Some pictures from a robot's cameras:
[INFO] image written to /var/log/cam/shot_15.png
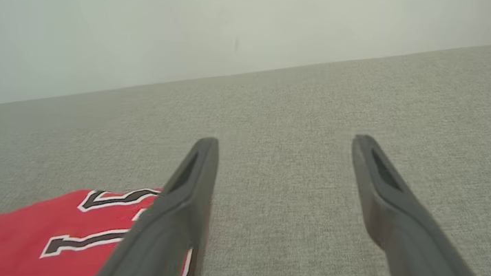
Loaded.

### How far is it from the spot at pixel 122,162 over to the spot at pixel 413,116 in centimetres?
Somewhere around 26 centimetres.

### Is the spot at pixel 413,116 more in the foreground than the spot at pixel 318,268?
no

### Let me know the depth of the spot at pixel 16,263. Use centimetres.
The camera is 19 centimetres from the spot at pixel 16,263.

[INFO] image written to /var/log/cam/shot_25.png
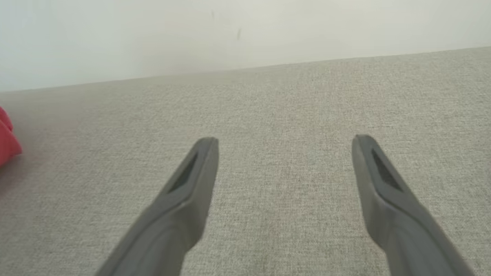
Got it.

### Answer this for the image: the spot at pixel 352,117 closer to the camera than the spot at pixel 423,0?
yes

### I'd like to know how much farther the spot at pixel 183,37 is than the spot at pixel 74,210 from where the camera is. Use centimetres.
The spot at pixel 183,37 sits 32 centimetres further back.

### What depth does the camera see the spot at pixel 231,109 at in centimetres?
It's about 30 centimetres away.

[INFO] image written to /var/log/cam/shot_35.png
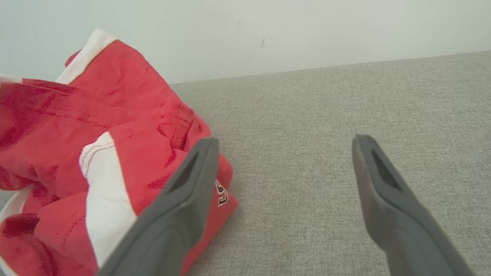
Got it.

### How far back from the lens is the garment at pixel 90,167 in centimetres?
Its depth is about 20 centimetres.

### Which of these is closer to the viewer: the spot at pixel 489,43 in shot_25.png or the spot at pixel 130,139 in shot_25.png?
Should be the spot at pixel 130,139 in shot_25.png.

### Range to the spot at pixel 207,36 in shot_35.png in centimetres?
Somewhere near 58 centimetres.

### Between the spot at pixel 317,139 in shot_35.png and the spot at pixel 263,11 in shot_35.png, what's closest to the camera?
the spot at pixel 317,139 in shot_35.png

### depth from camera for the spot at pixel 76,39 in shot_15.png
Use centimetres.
It's roughly 64 centimetres from the lens.

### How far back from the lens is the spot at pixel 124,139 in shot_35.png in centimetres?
It's roughly 20 centimetres from the lens.

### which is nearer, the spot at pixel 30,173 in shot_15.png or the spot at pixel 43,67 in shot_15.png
The spot at pixel 30,173 in shot_15.png sits closer.

